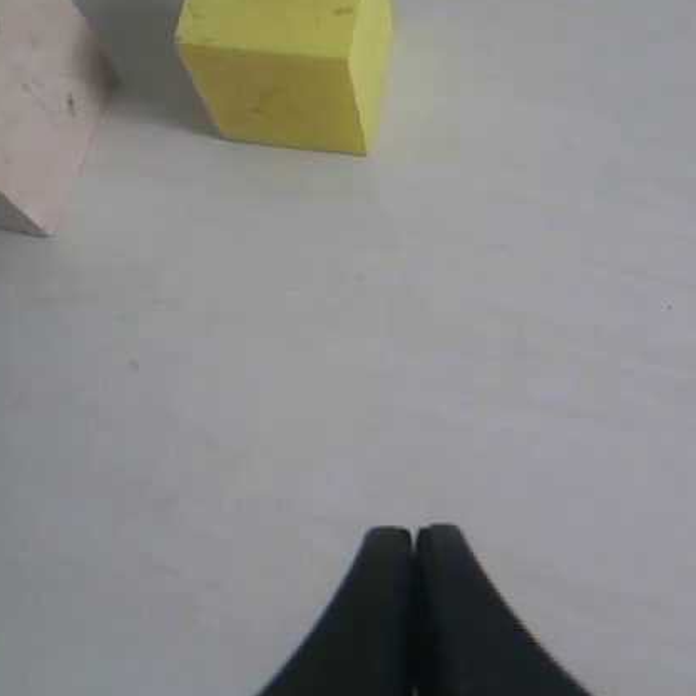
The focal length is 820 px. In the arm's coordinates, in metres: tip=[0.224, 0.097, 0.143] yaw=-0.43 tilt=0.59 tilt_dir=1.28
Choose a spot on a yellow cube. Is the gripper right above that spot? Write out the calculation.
Yellow cube: pixel (285, 64)
Going straight down, the gripper lands at: (442, 570)
Gap right in the picture ≈ -0.053 m
Gap up in the picture ≈ 0.165 m
Picture right, in the arm's axes = (cos(yaw), sin(yaw)) = (cos(-0.43), sin(-0.43)) = (0.909, -0.417)
Picture up, in the arm's axes = (-sin(yaw), cos(yaw)) = (0.417, 0.909)
Move = gap right * picture right + gap up * picture up = -0.053 * (0.909, -0.417) + 0.165 * (0.417, 0.909) = (0.021, 0.172) m
Target = tip + move = (0.224, 0.097) + (0.021, 0.172) = (0.245, 0.269) m
Length of the move = sqrt(0.021^2 + 0.172^2) = 0.173 m
Lined up (within 0.02 m)? 0.173 >= 0.02, so no
